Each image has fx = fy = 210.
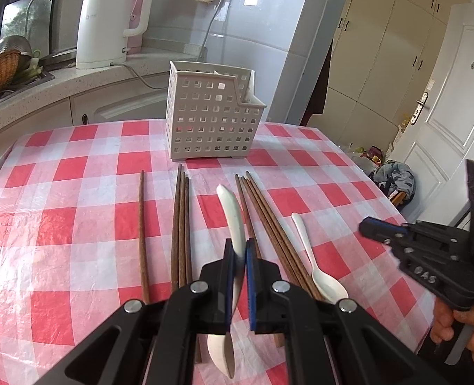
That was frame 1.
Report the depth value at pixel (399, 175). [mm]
About 1050 mm
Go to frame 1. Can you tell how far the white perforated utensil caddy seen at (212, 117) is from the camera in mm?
About 307 mm
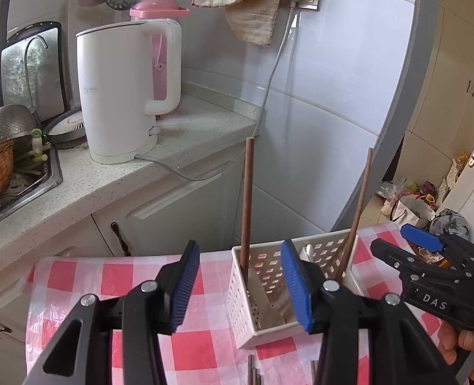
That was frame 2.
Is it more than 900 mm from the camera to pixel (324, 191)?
No
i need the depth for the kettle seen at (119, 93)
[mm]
About 285 mm
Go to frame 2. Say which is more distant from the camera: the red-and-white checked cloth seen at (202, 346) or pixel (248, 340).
The red-and-white checked cloth seen at (202, 346)
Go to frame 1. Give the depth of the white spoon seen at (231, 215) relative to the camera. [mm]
About 120 mm
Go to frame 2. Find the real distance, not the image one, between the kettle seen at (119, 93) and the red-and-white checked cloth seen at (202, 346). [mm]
About 400 mm
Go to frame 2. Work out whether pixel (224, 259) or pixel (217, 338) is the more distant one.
Pixel (224, 259)
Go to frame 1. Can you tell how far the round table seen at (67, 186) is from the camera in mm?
About 242 mm
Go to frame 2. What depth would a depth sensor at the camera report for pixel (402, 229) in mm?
About 199 mm
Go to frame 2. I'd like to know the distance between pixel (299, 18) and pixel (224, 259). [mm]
About 521 mm
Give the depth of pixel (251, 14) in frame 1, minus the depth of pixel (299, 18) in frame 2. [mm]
137 mm
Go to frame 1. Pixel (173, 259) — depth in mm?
About 212 mm
